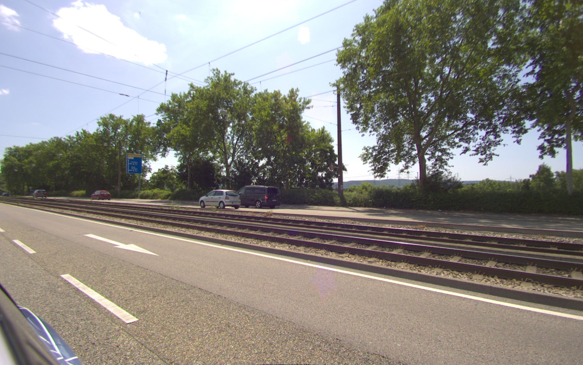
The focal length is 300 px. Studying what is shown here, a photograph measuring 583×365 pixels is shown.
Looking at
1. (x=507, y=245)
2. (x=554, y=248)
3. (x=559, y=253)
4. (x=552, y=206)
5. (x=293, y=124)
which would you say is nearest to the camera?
(x=559, y=253)

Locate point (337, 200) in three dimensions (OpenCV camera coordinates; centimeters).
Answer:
(479, 178, 2848)

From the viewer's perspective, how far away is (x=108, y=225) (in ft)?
43.4

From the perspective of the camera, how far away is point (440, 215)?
19.3m

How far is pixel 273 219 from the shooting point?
15.9 m

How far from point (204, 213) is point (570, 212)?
22.8m

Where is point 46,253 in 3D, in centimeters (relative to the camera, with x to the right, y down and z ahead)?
(-584, 169, 735)

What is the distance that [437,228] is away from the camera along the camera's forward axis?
11.3 meters

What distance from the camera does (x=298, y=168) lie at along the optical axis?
34333 millimetres

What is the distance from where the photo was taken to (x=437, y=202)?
22811 millimetres

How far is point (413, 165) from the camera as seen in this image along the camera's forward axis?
2924 centimetres

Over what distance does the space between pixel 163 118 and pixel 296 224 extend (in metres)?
39.6

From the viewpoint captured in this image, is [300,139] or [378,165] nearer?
[378,165]

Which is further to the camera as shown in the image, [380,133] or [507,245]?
[380,133]

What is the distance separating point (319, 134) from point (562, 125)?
20.0 m

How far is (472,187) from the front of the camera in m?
22.8

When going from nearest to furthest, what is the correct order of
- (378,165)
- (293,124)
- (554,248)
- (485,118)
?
1. (554,248)
2. (485,118)
3. (378,165)
4. (293,124)

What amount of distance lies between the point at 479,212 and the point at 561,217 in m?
4.55

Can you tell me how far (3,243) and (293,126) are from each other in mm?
24788

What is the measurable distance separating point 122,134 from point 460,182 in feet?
207

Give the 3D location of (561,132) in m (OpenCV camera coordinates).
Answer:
(19.79, -3.45, 21.82)

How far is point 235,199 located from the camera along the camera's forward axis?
21904 millimetres

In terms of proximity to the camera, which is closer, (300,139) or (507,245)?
(507,245)
